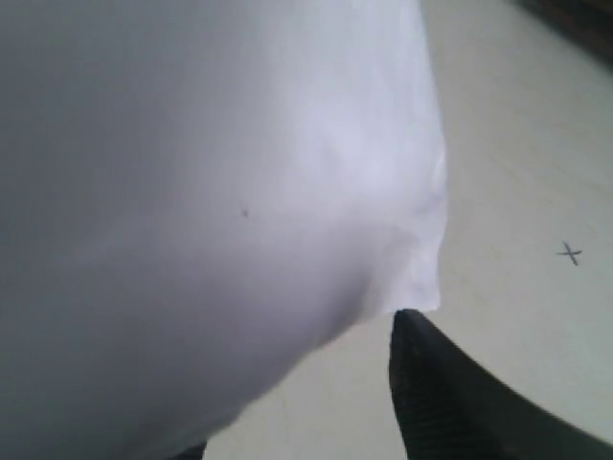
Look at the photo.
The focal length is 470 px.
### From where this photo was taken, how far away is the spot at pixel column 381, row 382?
176 millimetres

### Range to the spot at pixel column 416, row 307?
189 millimetres

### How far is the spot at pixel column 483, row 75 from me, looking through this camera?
241 millimetres

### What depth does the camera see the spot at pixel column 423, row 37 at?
248 millimetres

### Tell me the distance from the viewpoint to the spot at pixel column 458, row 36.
257 millimetres

